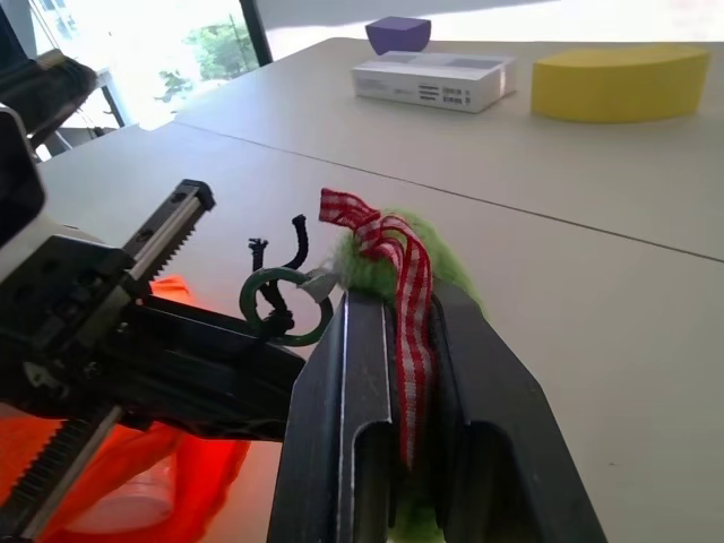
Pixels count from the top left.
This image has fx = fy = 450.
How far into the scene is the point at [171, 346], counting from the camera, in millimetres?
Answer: approx. 132 mm
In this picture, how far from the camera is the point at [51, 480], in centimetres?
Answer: approx. 12.0 cm
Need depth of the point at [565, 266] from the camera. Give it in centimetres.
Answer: approx. 26.9 cm
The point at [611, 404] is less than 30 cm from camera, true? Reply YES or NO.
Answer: YES
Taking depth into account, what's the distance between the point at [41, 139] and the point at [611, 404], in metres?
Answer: approx. 0.233 m
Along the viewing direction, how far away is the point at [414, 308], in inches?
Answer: approx. 2.9 in
